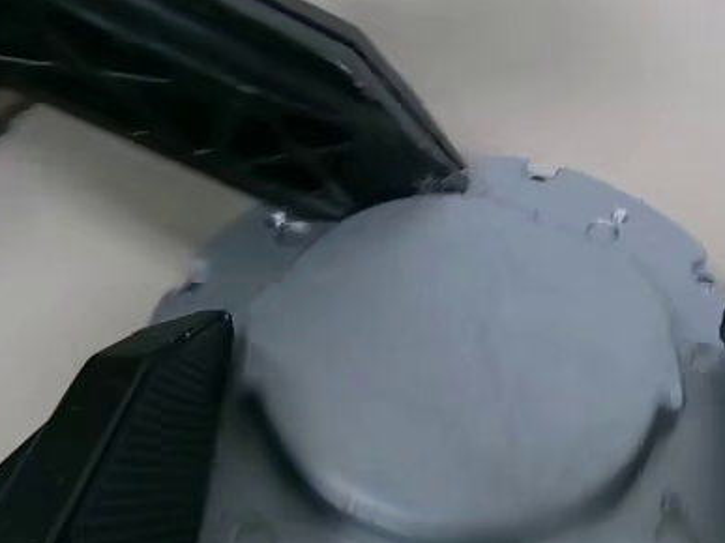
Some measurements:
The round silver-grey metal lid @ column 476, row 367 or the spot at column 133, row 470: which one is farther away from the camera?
the round silver-grey metal lid @ column 476, row 367

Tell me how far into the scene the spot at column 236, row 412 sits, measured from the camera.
9.2 centimeters

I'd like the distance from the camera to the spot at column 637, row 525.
8.2 centimeters

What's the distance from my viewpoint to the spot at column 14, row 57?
10.1 centimeters

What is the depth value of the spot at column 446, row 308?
9.5 centimeters

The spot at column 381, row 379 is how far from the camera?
9.0 centimeters

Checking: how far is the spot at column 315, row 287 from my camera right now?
9.9 centimeters

